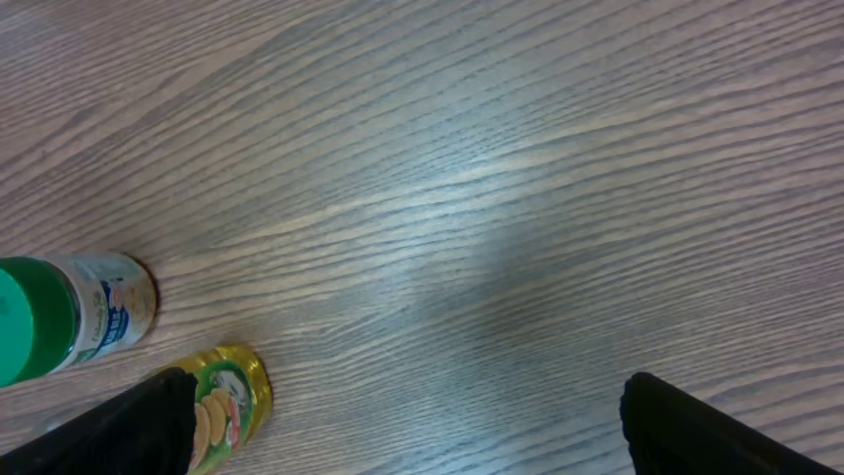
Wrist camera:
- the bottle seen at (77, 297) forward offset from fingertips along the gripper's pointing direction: 12.2 centimeters
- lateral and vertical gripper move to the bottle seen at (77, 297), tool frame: 18.6 centimeters to the left, 5.5 centimeters down
